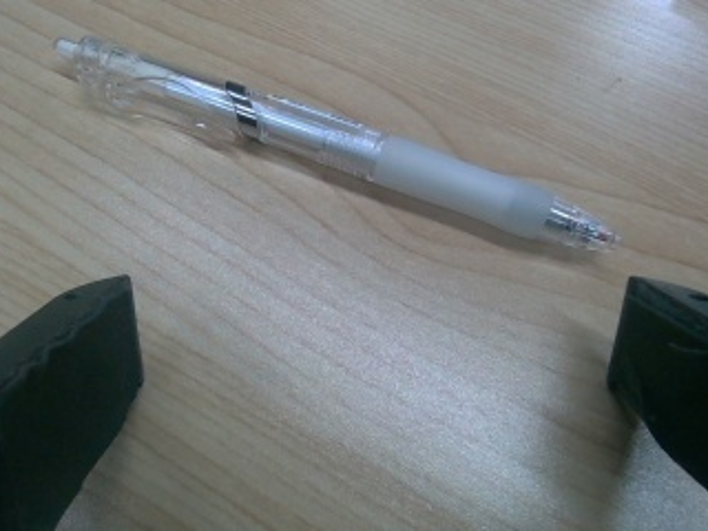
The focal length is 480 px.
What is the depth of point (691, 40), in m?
0.141
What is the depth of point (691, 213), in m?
0.114
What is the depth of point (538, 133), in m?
0.125
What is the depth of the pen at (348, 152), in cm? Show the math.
Actual span ≈ 14.1 cm
Edge pixels: (74, 65), (617, 238)
Apparent span = √((617 − 74)² + (238 − 65)²) = 570 px
Depth = focal length × actual span ÷ apparent span = 480 × 14.1 ÷ 570 = 11.9 cm
